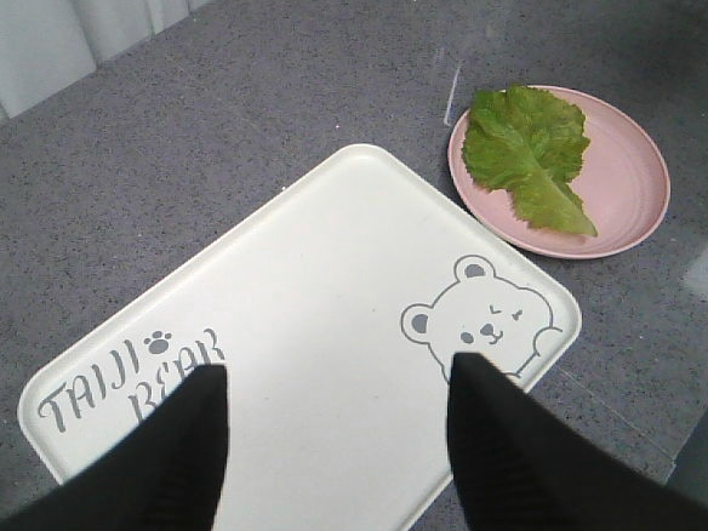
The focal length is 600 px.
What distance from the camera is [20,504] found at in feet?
1.361

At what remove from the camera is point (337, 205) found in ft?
1.782

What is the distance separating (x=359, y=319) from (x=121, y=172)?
268mm

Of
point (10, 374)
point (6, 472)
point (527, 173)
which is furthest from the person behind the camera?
point (527, 173)

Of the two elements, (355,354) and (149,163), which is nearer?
(355,354)

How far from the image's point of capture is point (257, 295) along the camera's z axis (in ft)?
1.625

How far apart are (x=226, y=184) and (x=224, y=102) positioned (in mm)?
108

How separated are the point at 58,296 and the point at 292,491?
249 mm

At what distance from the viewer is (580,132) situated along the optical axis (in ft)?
1.871

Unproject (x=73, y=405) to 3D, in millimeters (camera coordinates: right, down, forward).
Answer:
(-208, 104, 445)

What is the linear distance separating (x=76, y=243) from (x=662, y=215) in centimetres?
50.8

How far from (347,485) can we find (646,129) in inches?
18.10

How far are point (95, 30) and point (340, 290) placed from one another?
1.250ft

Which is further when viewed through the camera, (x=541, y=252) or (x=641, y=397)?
(x=541, y=252)

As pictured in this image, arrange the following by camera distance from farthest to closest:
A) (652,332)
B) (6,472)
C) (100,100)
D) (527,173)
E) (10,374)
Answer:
(100,100) > (527,173) > (652,332) > (10,374) > (6,472)

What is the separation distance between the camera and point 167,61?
2.090 ft

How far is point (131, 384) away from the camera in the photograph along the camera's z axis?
454mm

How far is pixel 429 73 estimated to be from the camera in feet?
2.103

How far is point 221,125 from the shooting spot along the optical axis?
23.33 inches

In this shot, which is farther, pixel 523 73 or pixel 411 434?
pixel 523 73

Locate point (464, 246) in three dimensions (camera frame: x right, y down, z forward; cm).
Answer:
(9.7, -1.7, 53.1)

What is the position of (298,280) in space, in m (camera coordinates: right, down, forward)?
(-0.047, 0.013, 0.505)

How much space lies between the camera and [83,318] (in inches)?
18.99
